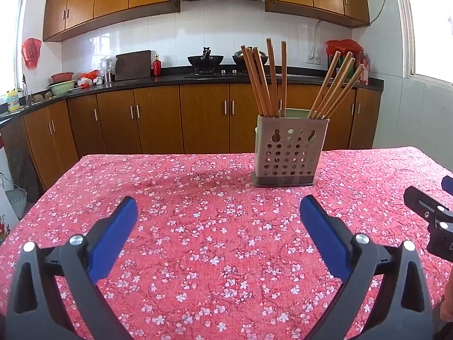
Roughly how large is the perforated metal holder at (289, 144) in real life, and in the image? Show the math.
Physical span ≈ 15.3 cm
Edges: (287, 186), (293, 108)
Apparent span = √((293 − 287)² + (186 − 108)²) = 78 px
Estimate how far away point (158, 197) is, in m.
0.33
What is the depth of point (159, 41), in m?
1.76
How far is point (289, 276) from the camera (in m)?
0.18
